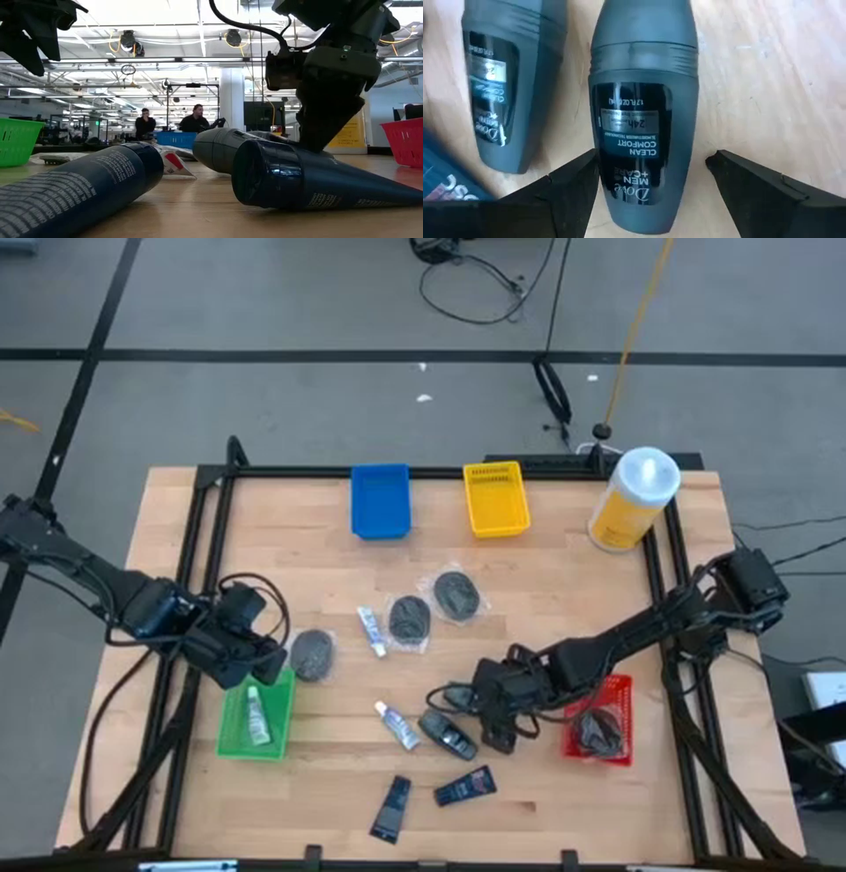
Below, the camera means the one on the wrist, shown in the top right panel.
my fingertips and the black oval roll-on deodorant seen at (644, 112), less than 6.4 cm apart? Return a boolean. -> True
